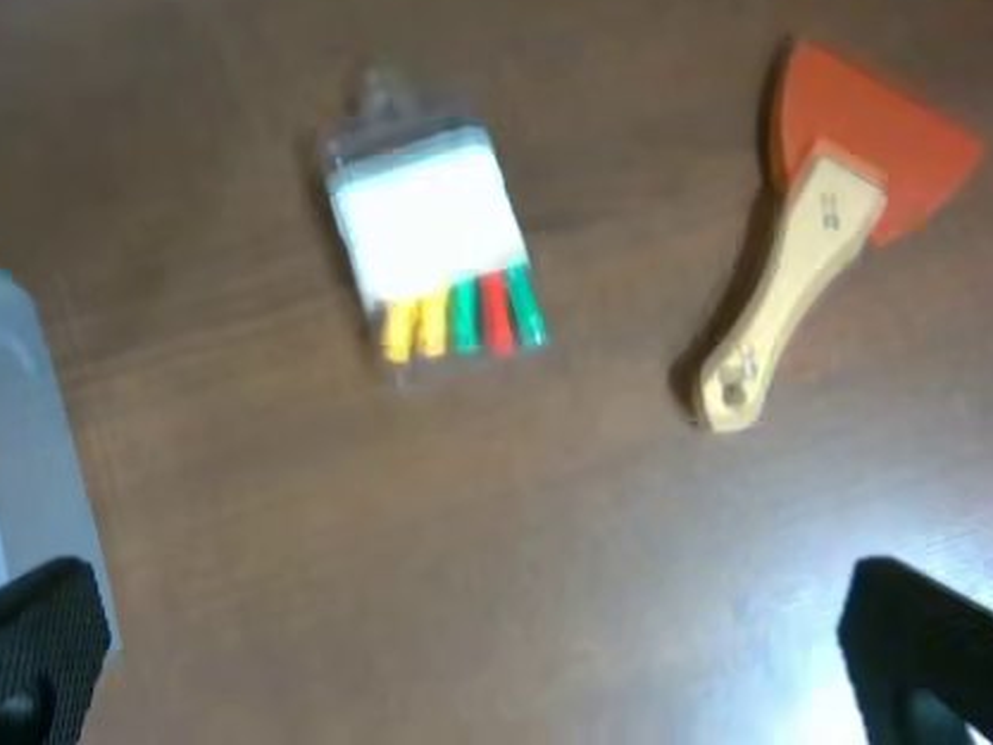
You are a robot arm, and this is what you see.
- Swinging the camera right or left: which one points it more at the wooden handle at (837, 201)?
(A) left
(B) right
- B
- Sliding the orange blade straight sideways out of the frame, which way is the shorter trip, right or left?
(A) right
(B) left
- A
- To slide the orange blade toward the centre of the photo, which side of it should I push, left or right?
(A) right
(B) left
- A
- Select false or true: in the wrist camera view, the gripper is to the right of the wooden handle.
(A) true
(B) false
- B
